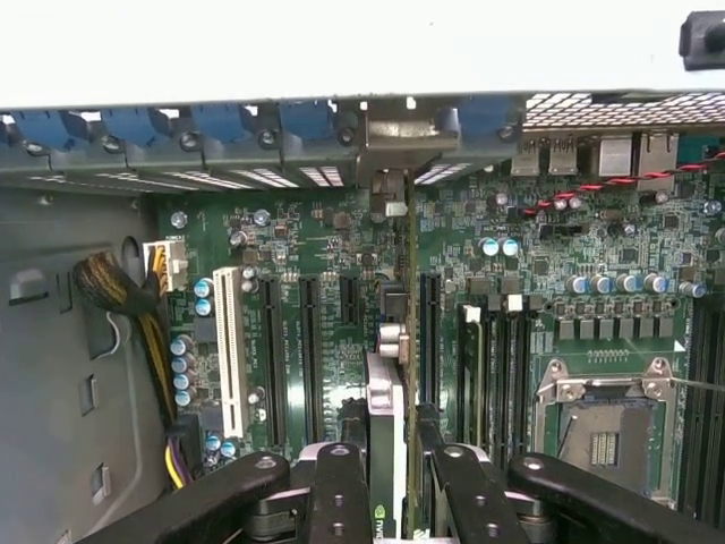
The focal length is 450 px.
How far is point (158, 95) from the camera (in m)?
0.073
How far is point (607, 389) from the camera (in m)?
0.236
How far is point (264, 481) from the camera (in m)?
0.092
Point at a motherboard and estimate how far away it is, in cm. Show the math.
Position in the image: (557, 303)
Edge pixels: (169, 316), (693, 337)
Size in pixels = sqrt((693 - 169)**2 + (337 - 316)**2) = 524 px
True size ~ 27.7 cm
Depth = focal length * true size / size in pixels = 450 * 27.7 / 524 = 23.8 cm
